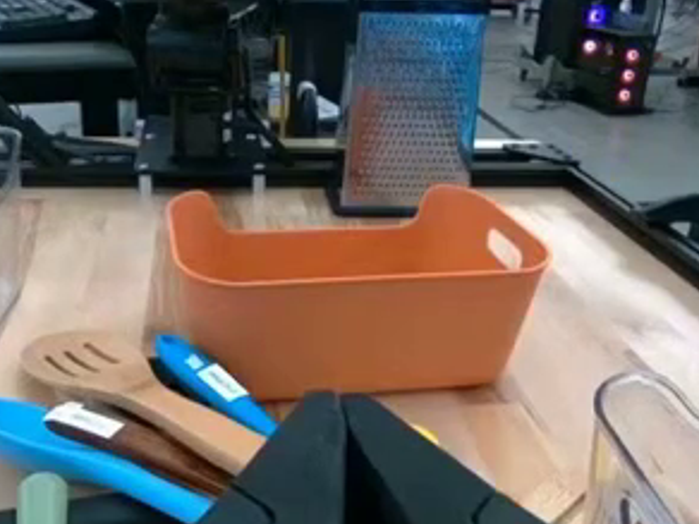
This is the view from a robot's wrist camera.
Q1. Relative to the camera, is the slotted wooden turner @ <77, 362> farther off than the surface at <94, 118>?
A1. No.

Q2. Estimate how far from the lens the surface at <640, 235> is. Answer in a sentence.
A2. The camera is separated from the surface at <640, 235> by 68.2 cm.

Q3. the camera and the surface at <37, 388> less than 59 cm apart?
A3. Yes.

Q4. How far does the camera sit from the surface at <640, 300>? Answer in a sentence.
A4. The distance from the camera to the surface at <640, 300> is 57.7 cm.

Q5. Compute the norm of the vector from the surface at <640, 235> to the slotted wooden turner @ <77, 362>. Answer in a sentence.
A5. distance from the surface at <640, 235> to the slotted wooden turner @ <77, 362> is roughly 48.0 cm

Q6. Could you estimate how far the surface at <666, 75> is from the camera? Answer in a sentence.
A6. The camera is separated from the surface at <666, 75> by 513.4 cm.

